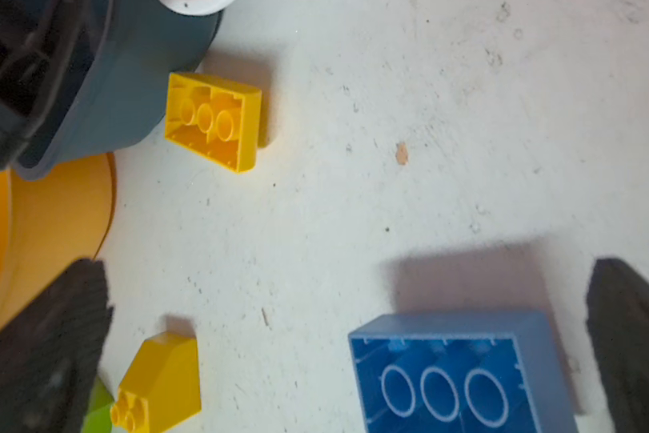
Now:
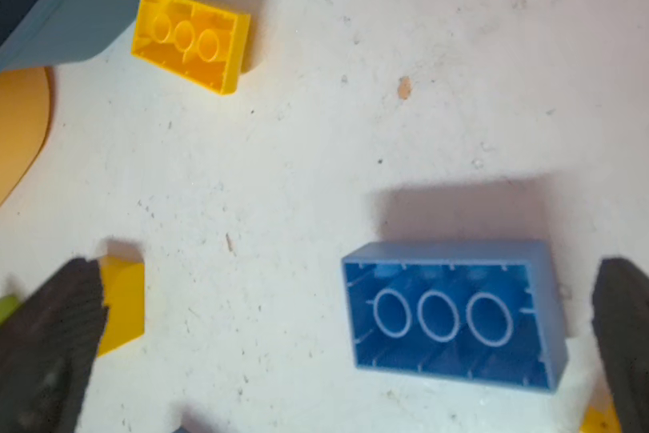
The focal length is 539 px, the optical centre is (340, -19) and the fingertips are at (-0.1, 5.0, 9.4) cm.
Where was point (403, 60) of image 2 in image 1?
[398, 125]
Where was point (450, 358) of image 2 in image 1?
out of view
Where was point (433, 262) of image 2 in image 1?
[429, 336]
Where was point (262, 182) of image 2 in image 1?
[287, 254]
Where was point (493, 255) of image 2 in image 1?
[483, 328]
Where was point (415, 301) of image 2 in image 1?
[417, 378]
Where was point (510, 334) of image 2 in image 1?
[507, 414]
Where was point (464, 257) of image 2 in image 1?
[456, 331]
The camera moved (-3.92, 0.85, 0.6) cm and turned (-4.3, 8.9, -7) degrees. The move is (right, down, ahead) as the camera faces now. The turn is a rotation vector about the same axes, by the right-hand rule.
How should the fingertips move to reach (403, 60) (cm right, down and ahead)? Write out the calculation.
In image 1: (398, 125)
Lens distortion: small
Without the rotation = (398, 125) rotated by (4.3, -8.9, 7) degrees = (299, 83)
Parallax in x = 299 - 403 = -104 px
Pixels from centre = 299 - 340 = -41 px
Depth = (focal length * move right - pixels from centre * move ahead) / parallax = (539 * (-3.92) - (-41) * 0.6) / (-104) = (-2112.88 - (-24.6)) / (-104) = -2088.28 / (-104) = 20.1 cm
Right of the camera: about 2.4 cm
Down from the camera: about 2.8 cm
From the fingertips = (right, down, depth) - fingertips = (2.4, 2.8, 20.1) - (-0.1, 5.0, 9.4) = (2.5, -2.2, 10.7) cm
Would closing now pinch that exact spot? no
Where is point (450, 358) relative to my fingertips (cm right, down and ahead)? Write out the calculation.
In image 1: out of view, so can't triangulate
Depth by eye: about 16.4 cm
Right of the camera: about 3.4 cm
Down from the camera: about 10.8 cm
From the fingertips = (right, down, depth) - fingertips = (3.4, 10.8, 16.4) - (-0.1, 5.0, 9.4) = (3.5, 5.8, 7.0) cm
Would closing now pinch that exact spot? no
